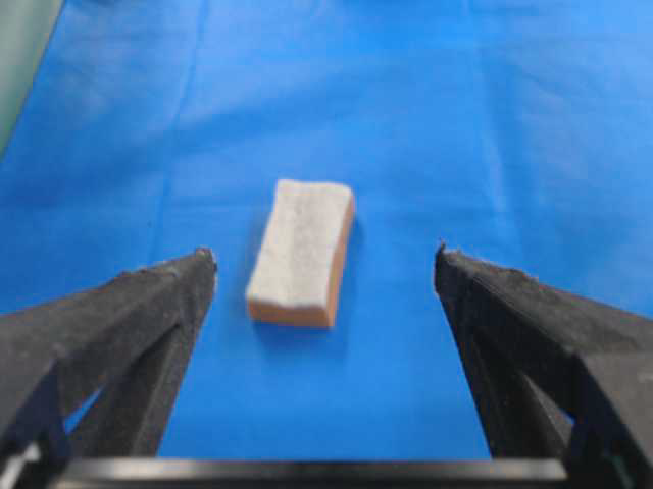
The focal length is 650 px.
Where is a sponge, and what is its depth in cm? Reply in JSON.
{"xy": [293, 287], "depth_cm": 42.2}
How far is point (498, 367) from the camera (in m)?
0.134
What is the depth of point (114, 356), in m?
0.108
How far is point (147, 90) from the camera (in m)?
0.600
